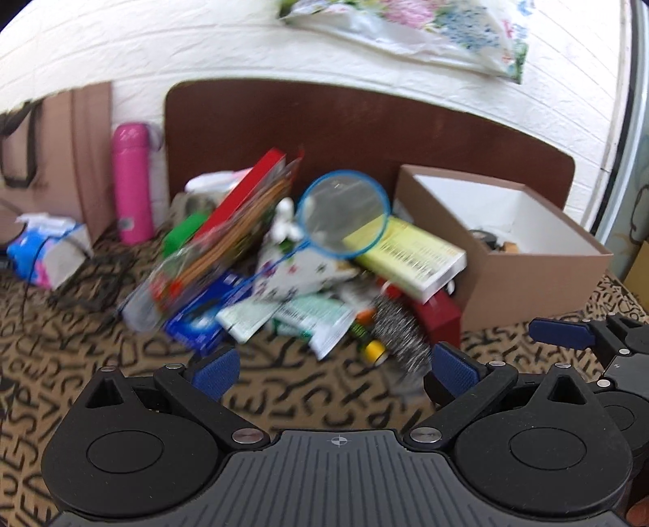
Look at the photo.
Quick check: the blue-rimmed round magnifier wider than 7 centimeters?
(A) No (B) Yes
(B)
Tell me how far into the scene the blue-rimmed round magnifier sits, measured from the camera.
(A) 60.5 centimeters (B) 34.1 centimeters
(B)
